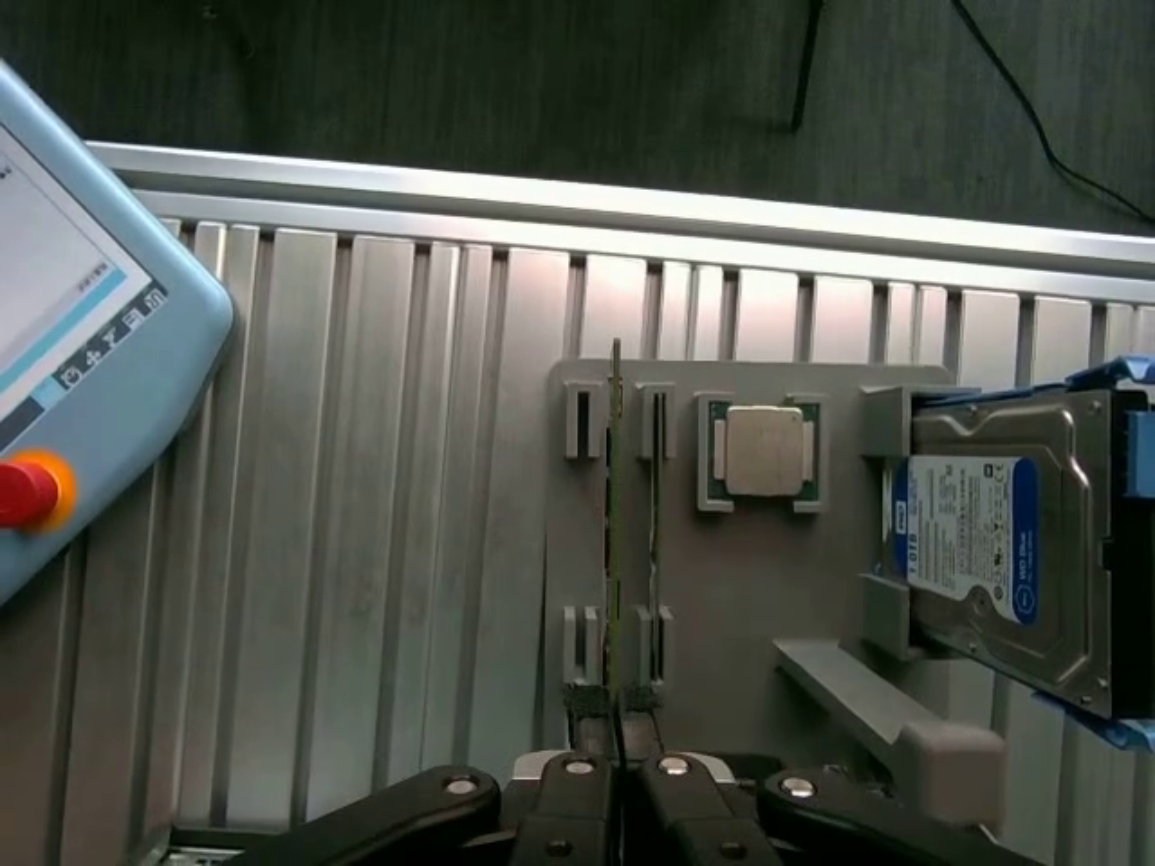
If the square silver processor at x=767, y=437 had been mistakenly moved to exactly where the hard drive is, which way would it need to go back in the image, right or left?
Left

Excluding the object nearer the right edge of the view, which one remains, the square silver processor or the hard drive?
The square silver processor

